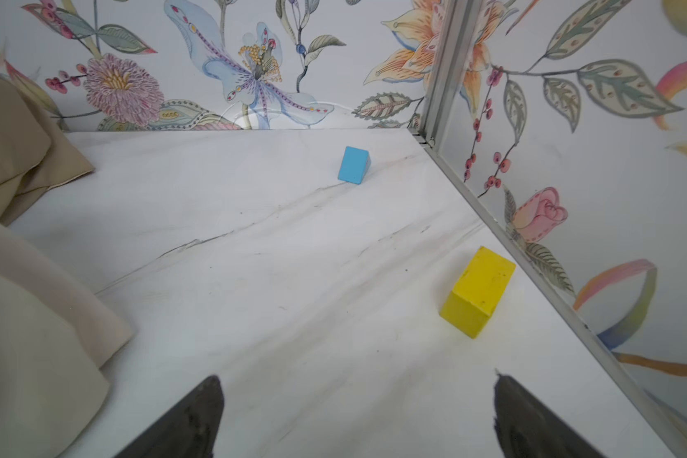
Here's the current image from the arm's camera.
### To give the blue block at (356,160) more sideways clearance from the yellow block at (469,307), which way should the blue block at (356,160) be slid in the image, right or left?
left

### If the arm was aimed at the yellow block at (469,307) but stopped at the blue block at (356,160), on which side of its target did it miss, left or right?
left

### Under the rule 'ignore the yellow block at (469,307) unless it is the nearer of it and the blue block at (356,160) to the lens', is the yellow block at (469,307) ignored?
no

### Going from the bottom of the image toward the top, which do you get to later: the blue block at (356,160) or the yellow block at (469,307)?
the blue block

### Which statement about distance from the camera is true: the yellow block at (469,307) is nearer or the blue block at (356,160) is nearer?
the yellow block is nearer

